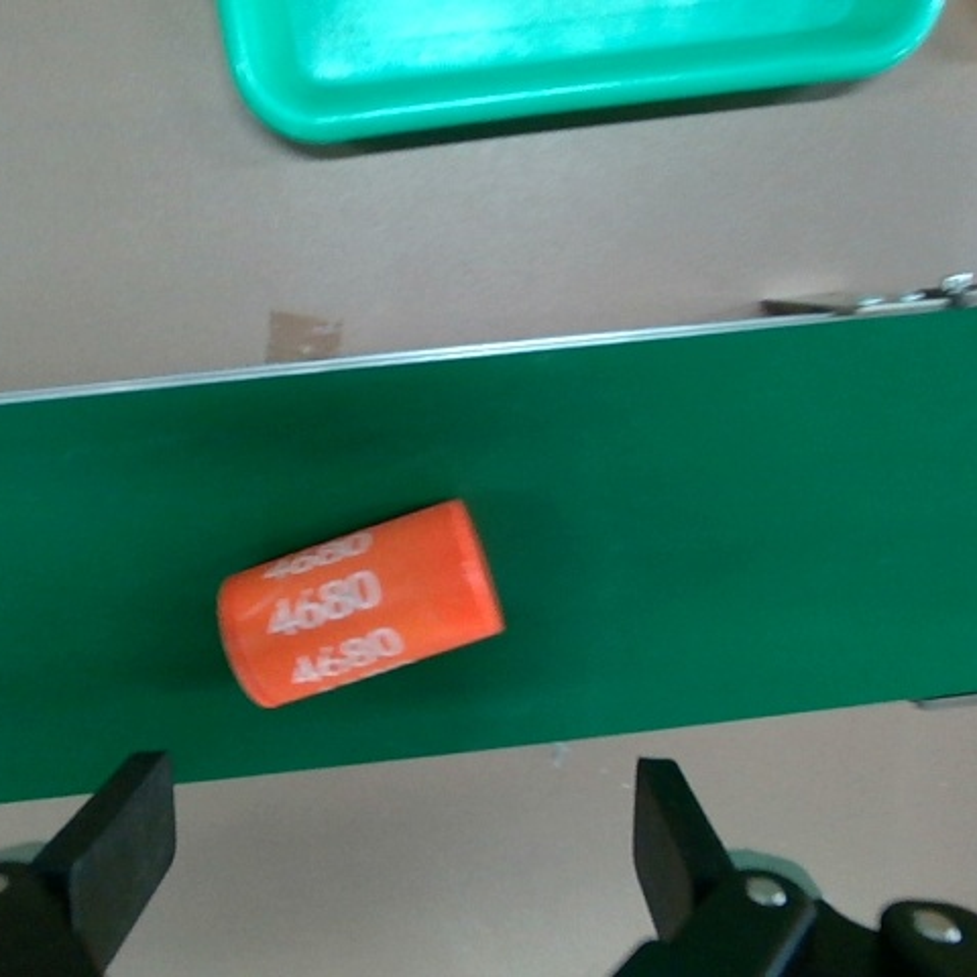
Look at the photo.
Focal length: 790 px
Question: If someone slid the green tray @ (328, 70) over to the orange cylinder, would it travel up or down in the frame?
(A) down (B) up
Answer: (A)

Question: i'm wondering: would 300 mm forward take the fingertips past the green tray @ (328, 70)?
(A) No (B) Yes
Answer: (B)

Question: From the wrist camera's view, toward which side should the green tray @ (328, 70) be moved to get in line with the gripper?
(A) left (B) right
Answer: (B)

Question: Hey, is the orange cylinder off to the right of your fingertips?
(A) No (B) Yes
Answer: (A)

